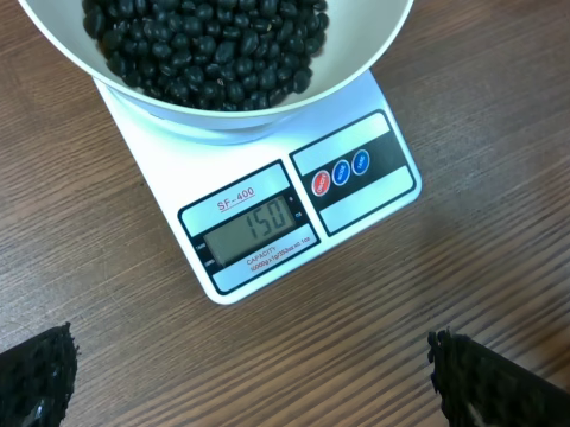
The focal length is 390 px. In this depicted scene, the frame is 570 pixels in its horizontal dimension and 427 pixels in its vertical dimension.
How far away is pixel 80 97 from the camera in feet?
0.746

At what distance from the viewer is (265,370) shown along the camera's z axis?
0.777 ft

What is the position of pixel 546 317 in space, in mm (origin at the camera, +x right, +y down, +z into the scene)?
(184, 73, 280)

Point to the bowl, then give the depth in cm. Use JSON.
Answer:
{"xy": [363, 52], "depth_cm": 16.9}

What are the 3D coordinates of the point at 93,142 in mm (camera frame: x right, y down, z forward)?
(-116, -43, 227)

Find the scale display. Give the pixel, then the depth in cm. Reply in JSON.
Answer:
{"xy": [252, 229], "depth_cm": 22.3}

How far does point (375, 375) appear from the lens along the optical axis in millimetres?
251

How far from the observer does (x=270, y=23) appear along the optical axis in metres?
0.199

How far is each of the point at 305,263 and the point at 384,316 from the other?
0.206 ft

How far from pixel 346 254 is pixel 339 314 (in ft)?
0.128

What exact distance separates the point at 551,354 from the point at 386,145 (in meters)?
0.191

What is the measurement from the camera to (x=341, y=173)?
0.236m

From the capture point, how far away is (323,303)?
0.248 m

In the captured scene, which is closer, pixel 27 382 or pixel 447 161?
pixel 27 382

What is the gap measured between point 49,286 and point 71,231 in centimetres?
3.4

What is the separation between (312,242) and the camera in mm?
232

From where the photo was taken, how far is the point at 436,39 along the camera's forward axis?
0.923 ft

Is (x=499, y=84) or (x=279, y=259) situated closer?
(x=279, y=259)

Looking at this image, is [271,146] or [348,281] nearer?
[271,146]
